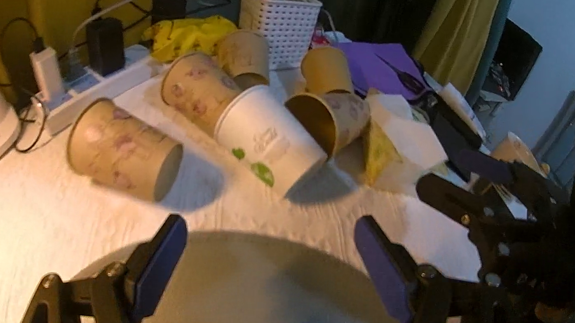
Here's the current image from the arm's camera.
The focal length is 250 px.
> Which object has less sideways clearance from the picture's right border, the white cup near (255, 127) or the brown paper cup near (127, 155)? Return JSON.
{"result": "the white cup"}
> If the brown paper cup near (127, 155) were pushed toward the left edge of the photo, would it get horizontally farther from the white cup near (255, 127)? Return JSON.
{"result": "yes"}
